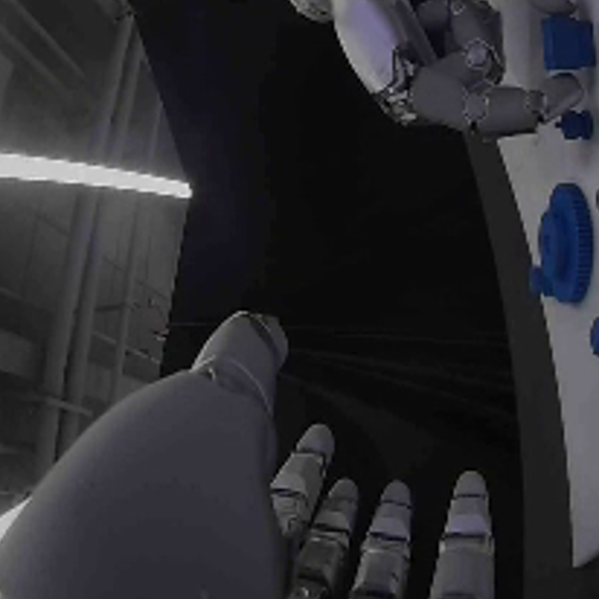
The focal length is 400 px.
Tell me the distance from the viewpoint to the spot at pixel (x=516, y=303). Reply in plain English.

It's about 359 millimeters away.

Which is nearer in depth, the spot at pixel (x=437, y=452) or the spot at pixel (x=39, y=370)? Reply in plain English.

The nearer one is the spot at pixel (x=437, y=452).

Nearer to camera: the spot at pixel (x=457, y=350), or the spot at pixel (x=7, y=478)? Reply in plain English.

That's the spot at pixel (x=457, y=350).

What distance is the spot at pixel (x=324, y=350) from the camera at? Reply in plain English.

Estimated at 1145 millimeters.

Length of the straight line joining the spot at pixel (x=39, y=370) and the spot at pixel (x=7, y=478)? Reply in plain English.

I'd say 620 millimeters.

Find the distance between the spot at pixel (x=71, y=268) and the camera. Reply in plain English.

Somewhere near 1892 millimeters.

